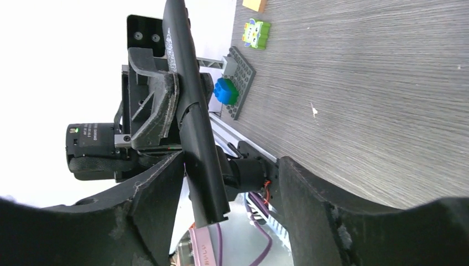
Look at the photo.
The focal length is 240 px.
(1) Report the distance the toy brick plate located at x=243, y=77 lies ahead of the fingertips along the gripper's heading.
Solution: About 0.339 m
(2) How big is the sideways gap from the hand to the toy brick plate, and which way?
Solution: 0.018 m right
